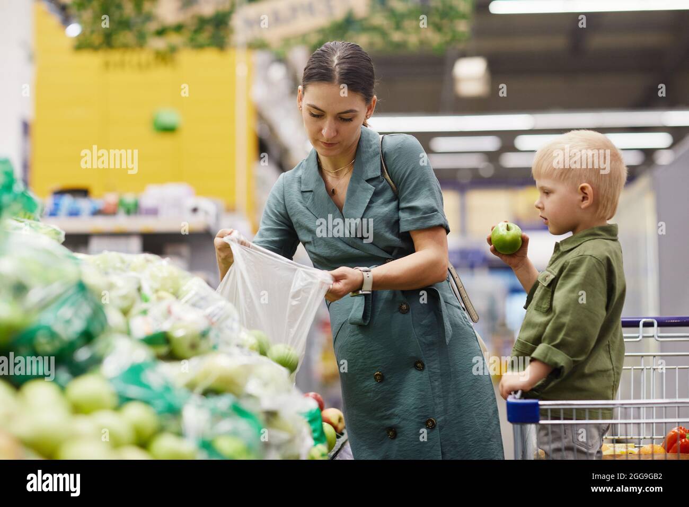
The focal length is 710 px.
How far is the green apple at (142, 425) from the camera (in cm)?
97.1
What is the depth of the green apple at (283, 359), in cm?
152.3
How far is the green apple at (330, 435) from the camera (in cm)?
186.9
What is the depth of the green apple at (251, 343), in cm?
142.4
